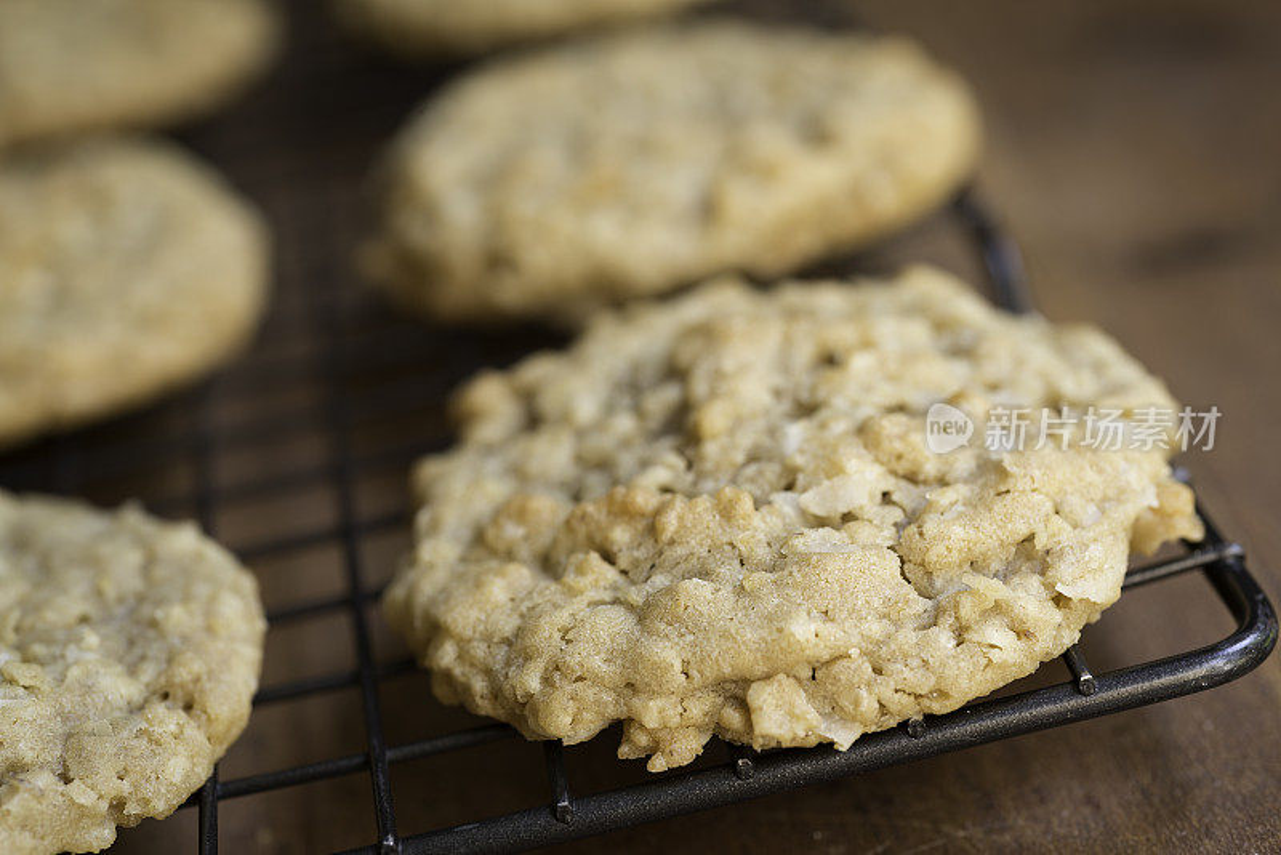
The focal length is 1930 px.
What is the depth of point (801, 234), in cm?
23.9
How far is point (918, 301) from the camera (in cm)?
21.5
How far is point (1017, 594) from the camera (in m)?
0.173
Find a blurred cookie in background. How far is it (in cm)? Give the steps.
Pixel: (665, 165)
Opposite edges: (381, 223), (977, 108)
Span in the image = √((977 − 381)² + (223 − 108)²) = 607 px
Real span ≈ 7.7 cm
Distance = focal length × real span ÷ span in the image = 1930 × 7.7 ÷ 607 = 24.5 cm
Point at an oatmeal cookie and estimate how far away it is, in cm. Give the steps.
Pixel: (771, 517)
Opposite edges: (386, 594), (1161, 453)
Span in the image = √((1161 − 386)² + (594 − 453)²) = 788 px
Real span ≈ 7.5 cm
Distance = focal length × real span ÷ span in the image = 1930 × 7.5 ÷ 788 = 18.4 cm
